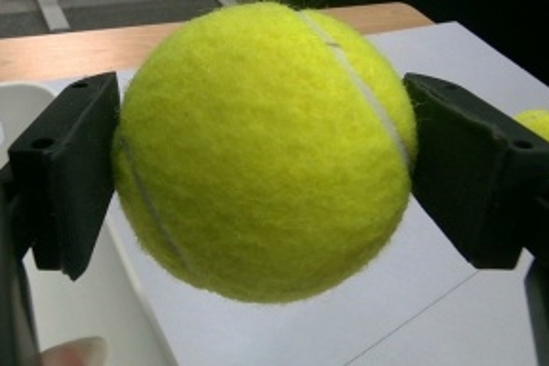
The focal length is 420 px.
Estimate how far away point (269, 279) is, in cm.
8.1
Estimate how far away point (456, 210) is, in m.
0.09
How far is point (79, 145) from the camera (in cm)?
8.1
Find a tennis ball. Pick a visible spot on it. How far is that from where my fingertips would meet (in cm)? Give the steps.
Where the fingertips would meet: pixel (250, 119), depth ≈ 10.8 cm
Tennis ball: pixel (262, 145), depth ≈ 7.4 cm
Forward = object depth - fingertip depth = 7.4 - 10.8 = -3.4 cm
Right of the fingertips ≈ 0.1 cm
Down from the fingertips ≈ 0.6 cm
Total distance = √(forward² + right² + down²) = √((-3.4)² + 0.1² + 0.6²) = 3.5 cm
